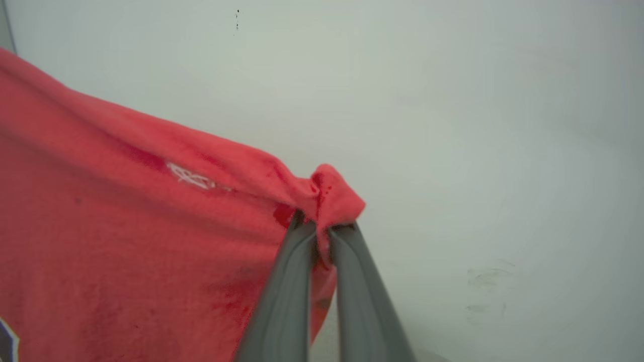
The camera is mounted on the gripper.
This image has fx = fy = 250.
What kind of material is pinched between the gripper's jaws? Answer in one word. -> Fabric
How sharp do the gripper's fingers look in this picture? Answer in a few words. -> Blurry and out of focus.
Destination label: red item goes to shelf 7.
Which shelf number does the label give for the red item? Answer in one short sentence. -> The label says the red item goes to shelf 7.
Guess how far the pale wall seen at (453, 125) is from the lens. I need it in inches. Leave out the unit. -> 17.7
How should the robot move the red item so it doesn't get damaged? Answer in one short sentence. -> Keep a gentle but secure grip and move it slowly so it doesn't snag or tear.
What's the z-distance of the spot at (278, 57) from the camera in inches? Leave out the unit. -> 18.8
